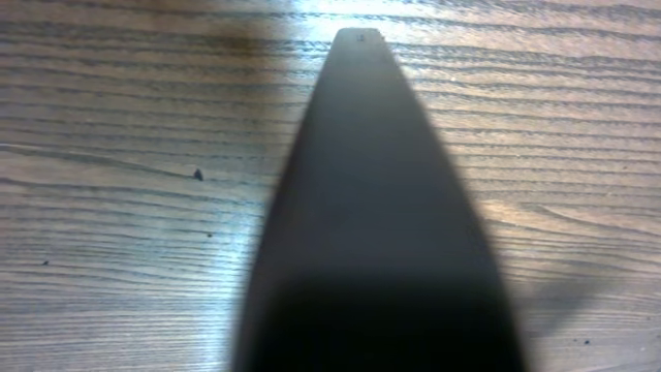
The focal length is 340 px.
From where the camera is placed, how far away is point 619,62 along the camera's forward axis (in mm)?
158

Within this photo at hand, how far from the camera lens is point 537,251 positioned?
212mm

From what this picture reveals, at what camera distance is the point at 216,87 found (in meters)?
0.12

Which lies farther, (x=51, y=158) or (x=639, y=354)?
(x=639, y=354)

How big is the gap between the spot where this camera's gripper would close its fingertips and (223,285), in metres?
0.09

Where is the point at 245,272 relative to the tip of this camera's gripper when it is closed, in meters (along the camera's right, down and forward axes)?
(-0.041, 0.009, 0.070)

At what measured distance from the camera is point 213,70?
0.391 feet

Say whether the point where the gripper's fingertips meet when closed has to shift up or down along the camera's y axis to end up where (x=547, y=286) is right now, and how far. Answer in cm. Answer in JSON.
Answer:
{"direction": "down", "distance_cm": 3.7}

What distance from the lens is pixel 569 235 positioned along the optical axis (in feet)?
0.69

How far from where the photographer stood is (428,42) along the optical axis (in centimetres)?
13.2

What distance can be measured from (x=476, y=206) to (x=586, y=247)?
10.5 cm

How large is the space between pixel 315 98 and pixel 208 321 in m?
0.13

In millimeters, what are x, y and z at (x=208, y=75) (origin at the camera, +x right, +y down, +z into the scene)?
(-44, -40, 120)

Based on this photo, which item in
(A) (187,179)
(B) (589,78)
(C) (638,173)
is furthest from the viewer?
(C) (638,173)

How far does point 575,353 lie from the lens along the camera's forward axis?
0.30 m

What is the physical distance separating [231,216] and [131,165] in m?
0.04

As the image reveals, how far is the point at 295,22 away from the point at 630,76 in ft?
0.55

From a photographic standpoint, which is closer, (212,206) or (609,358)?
(212,206)

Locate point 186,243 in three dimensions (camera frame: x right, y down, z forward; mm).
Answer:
(-65, 26, 151)

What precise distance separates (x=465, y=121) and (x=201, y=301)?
0.510 ft

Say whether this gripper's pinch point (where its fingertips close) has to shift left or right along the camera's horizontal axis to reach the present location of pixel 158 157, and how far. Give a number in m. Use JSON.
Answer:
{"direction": "left", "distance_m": 0.066}

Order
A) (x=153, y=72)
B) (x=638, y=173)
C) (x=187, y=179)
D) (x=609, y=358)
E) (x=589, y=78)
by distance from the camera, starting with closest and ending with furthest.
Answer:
(x=153, y=72)
(x=187, y=179)
(x=589, y=78)
(x=638, y=173)
(x=609, y=358)

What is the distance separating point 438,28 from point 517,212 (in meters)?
0.12

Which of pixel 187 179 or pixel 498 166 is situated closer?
pixel 187 179

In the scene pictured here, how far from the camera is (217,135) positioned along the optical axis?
131 millimetres

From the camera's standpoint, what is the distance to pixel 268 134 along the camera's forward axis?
5.32 inches

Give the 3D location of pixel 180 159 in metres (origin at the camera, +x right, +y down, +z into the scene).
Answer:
(-0.060, -0.011, 0.132)
